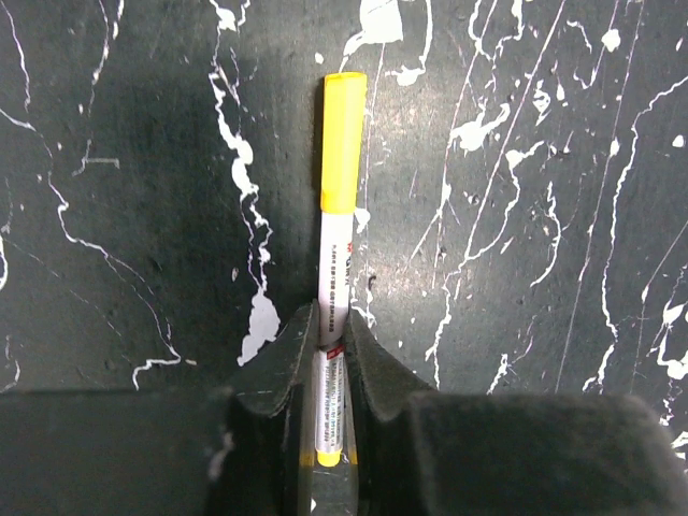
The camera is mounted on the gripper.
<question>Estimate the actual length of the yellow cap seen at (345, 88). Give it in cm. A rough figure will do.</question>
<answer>4</answer>
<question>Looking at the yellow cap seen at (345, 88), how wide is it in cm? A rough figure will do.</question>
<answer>1</answer>
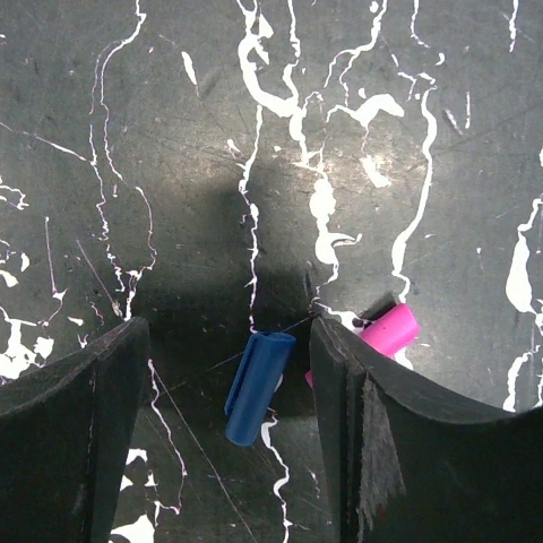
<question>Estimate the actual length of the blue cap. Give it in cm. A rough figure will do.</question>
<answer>4</answer>
